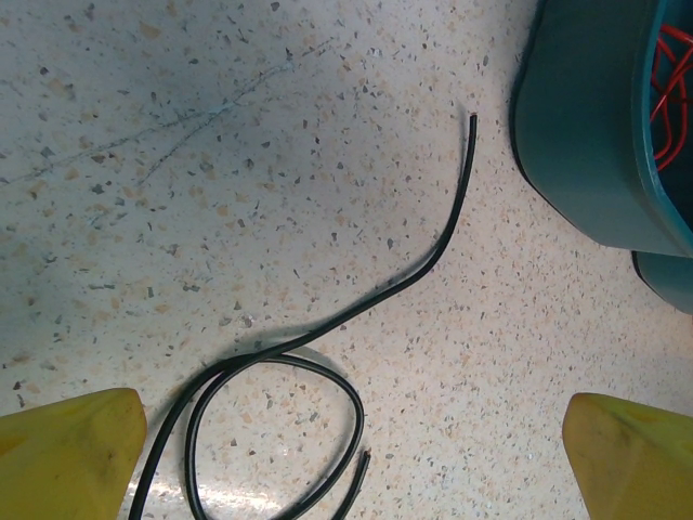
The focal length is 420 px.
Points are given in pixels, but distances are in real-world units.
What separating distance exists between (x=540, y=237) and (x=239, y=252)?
7.01 inches

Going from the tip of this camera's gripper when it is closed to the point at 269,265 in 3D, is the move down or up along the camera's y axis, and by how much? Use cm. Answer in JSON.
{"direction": "up", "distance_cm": 3.2}

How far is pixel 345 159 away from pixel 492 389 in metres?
0.15

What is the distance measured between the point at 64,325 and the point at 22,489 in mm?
58

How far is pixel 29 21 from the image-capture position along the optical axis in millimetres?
103

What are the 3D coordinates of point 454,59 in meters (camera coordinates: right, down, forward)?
(0.049, -0.090, 0.189)

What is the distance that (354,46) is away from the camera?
158 millimetres

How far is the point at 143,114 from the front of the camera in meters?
0.12

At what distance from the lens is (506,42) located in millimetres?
210

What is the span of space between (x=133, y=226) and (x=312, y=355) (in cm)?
7.5

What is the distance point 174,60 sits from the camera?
0.12 metres

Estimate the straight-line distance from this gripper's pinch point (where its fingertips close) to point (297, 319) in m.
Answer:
0.06

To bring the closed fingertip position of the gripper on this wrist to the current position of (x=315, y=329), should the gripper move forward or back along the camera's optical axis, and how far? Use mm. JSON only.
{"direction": "forward", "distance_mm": 60}

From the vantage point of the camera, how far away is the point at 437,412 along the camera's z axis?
0.20 metres

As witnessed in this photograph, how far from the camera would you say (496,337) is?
0.727ft

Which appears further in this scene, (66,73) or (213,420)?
(213,420)

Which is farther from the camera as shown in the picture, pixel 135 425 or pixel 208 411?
pixel 208 411

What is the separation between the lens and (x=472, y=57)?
19.6 centimetres

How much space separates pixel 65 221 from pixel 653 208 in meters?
0.21

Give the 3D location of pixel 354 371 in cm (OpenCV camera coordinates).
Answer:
(0.3, 4.4, 16.8)

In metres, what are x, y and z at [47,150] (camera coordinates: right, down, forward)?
(-0.076, -0.028, 0.106)

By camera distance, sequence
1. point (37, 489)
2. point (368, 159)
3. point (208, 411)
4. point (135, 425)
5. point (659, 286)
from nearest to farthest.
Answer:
point (37, 489)
point (135, 425)
point (208, 411)
point (368, 159)
point (659, 286)

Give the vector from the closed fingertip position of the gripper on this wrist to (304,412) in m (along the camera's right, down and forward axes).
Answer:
(-0.017, 0.022, 0.063)

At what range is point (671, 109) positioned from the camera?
0.28 m

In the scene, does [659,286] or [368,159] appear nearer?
[368,159]

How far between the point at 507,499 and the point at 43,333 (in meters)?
0.24

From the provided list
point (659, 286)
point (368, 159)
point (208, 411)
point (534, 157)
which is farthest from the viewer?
point (659, 286)
